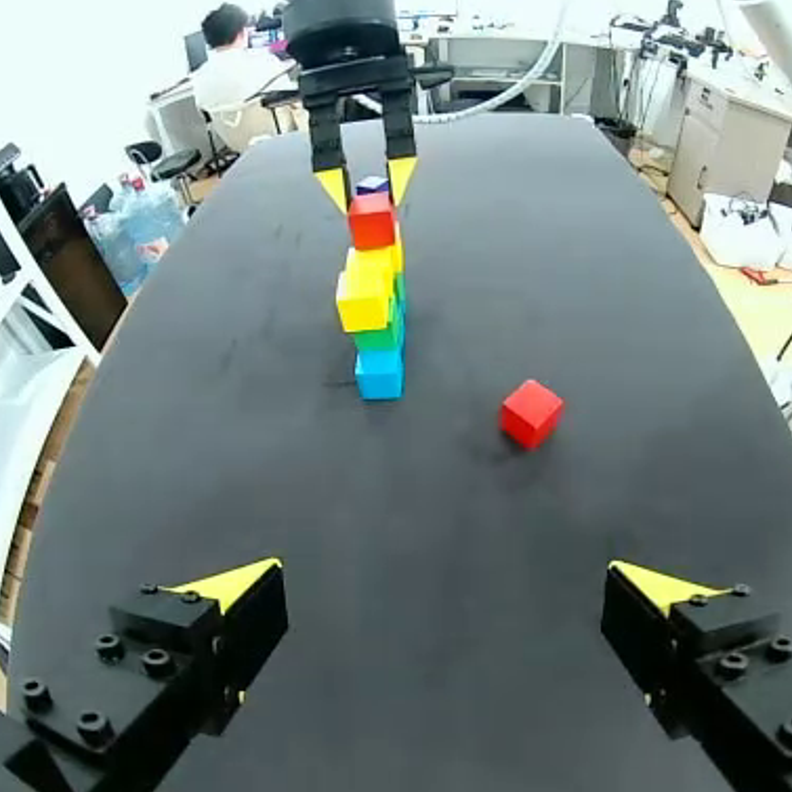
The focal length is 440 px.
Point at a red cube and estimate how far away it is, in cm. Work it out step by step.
Location: (532, 412)
Edge pixels: (508, 435), (551, 392)
Span in the image = sqrt((551 - 508)^2 + (435 - 392)^2) = 61 px
True span ≈ 4.2 cm
Depth = focal length * true span / span in the image = 440 * 4.2 / 61 = 30.3 cm
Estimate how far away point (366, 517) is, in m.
0.28
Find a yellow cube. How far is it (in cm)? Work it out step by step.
Location: (364, 297)
Edge pixels: (359, 330), (365, 276)
Span in the image = sqrt((365 - 359)^2 + (330 - 276)^2) = 54 px
True span ≈ 3.7 cm
Depth = focal length * true span / span in the image = 440 * 3.7 / 54 = 30.1 cm
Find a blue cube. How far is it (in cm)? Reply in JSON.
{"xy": [377, 366], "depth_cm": 31.8}
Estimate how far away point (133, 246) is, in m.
1.68
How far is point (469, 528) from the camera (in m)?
0.28
